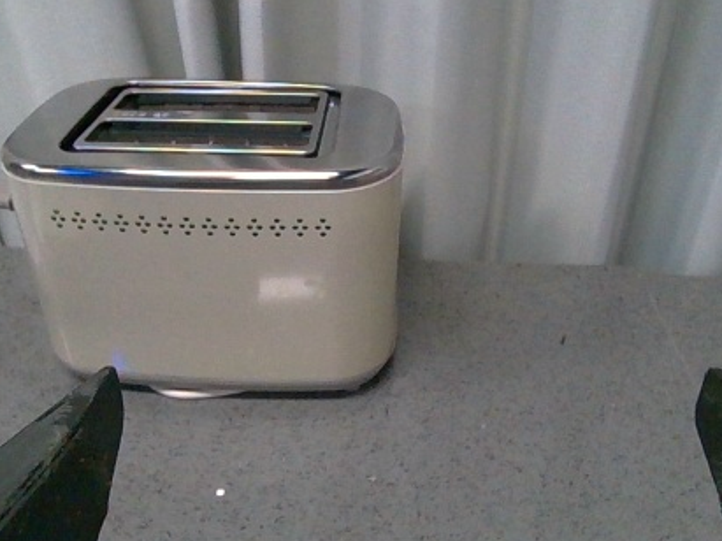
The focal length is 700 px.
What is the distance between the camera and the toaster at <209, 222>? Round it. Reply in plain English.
41 centimeters or so.
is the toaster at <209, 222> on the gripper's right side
nope
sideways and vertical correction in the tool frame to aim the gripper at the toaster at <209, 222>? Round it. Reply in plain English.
Go 8 centimeters to the left and 13 centimeters down.
